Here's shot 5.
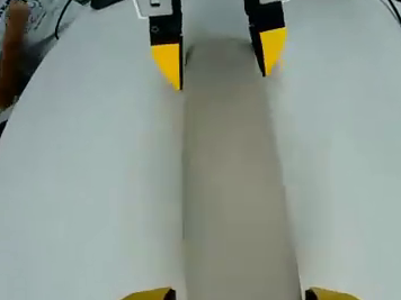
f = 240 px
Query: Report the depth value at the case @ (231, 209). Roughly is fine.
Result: 4 inches
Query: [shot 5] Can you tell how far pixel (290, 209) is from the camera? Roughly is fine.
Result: 5 inches
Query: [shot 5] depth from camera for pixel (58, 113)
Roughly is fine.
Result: 9 inches
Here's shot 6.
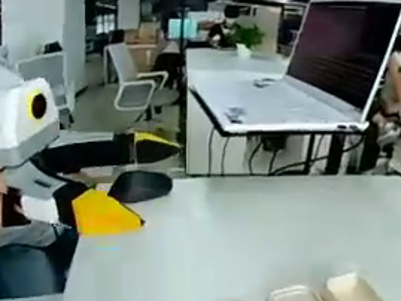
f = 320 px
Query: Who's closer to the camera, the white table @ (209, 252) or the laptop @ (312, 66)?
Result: The white table
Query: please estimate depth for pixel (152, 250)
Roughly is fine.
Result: 14 inches
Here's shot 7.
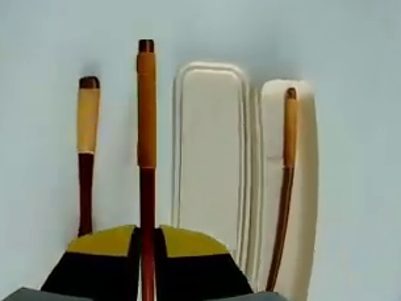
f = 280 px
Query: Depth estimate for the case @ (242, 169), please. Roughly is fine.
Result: 8 inches
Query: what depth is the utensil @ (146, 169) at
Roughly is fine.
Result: 5 inches
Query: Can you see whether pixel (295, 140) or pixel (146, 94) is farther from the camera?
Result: Pixel (295, 140)
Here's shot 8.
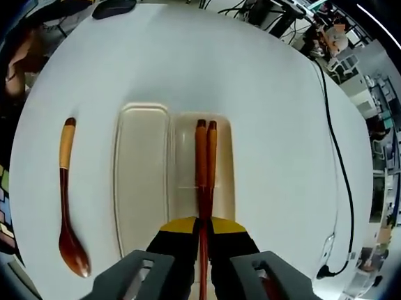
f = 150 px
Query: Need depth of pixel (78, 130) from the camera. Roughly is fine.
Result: 5 inches
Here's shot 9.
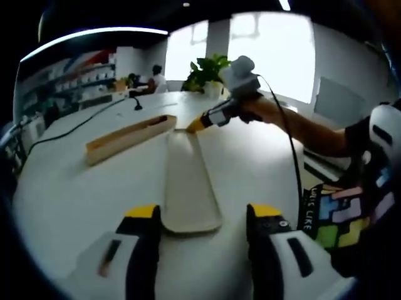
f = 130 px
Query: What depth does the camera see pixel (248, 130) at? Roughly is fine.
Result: 14 inches
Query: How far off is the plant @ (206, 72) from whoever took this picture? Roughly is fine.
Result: 35 inches
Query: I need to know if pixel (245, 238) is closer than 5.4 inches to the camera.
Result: Yep
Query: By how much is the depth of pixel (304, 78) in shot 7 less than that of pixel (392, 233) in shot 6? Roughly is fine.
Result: 6 inches
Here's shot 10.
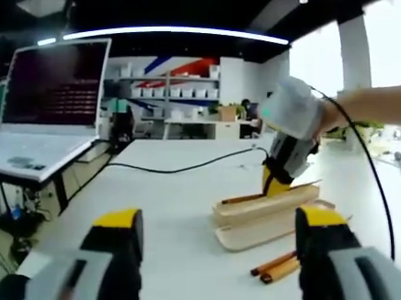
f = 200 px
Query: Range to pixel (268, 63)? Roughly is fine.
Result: 188 inches
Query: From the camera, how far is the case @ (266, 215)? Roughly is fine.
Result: 12 inches
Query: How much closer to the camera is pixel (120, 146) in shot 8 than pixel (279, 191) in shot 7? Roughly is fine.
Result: 4 inches
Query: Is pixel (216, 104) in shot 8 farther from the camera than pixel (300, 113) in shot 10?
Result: Nope
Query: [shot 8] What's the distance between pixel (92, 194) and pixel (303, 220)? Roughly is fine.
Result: 10 inches
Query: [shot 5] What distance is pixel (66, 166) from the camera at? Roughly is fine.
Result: 7 inches
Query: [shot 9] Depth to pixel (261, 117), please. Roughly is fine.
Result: 10 inches
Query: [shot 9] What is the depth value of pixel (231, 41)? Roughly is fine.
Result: 79 inches
